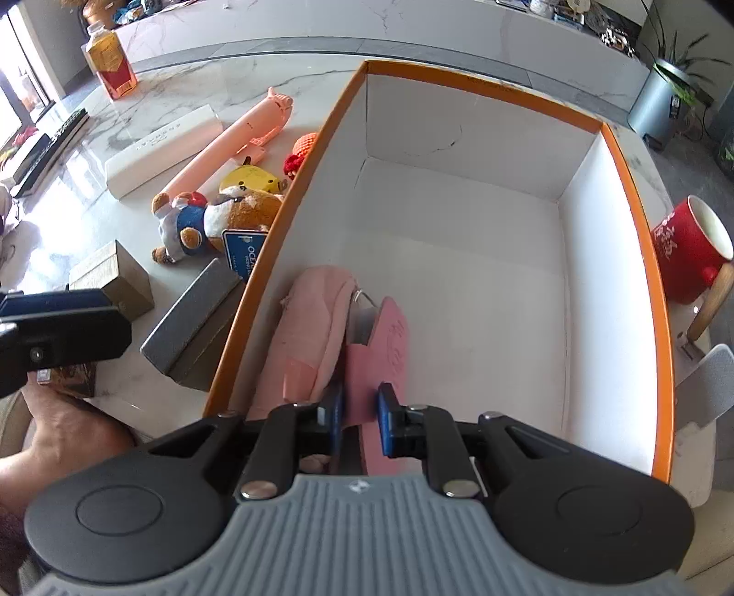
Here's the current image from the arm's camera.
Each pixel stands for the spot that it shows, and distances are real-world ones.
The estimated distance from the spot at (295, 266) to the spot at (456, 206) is 183 mm.
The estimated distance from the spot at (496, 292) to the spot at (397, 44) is 1592 mm.
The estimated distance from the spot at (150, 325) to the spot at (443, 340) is 246 mm.
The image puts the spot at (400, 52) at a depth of 1224 mm.
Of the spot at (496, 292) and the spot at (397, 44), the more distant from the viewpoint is the spot at (397, 44).
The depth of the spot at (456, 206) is 304 mm.
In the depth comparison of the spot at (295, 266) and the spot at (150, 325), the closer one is the spot at (295, 266).
